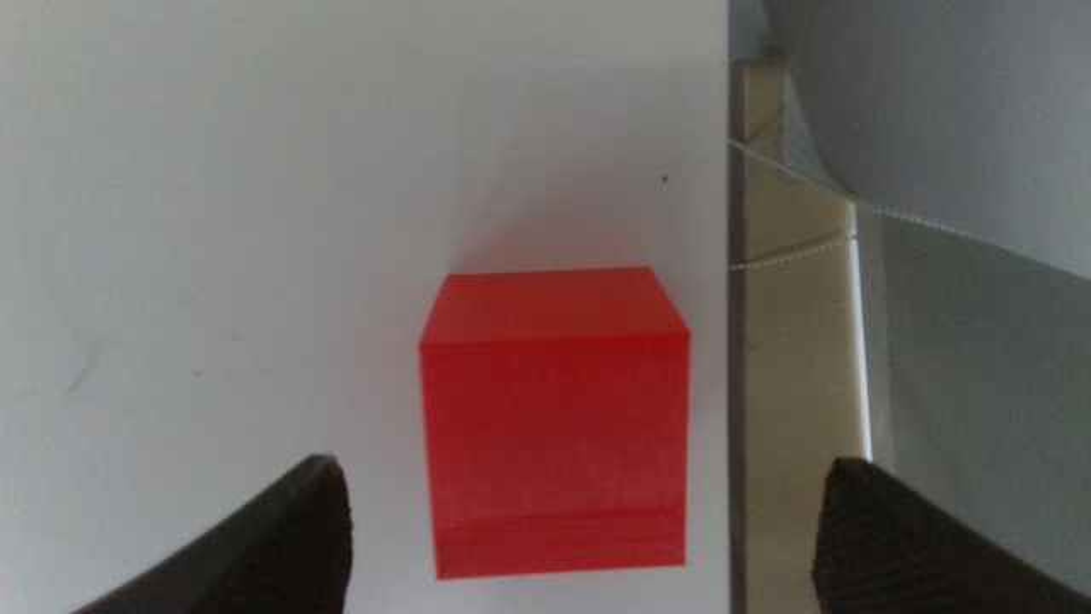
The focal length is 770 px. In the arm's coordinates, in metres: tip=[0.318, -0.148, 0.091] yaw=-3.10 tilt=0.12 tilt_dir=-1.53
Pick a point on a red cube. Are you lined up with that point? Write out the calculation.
Red cube: pixel (554, 418)
Where the gripper would land: (581, 440)
Offset right in the image ≈ -0.005 m
Offset up in the image ≈ 0.005 m
Image right, in the arm's axes = (cos(yaw), sin(yaw)) = (cos(-3.10), sin(-3.10)) = (-0.999, -0.042)
Image up, in the arm's axes = (-sin(yaw), cos(yaw)) = (0.042, -0.999)
Move = offset right × image right + offset up × image up = -0.005 × (-0.999, -0.042) + 0.005 × (0.042, -0.999) = (0.005, -0.005) m
Goal = tip + move = (0.318, -0.148) + (0.005, -0.005) = (0.323, -0.153) m
Distance to move = √(0.005² + (-0.005)²) = 0.007 m
Lined up (within 0.02 m)? 0.007 < 0.02, so yes
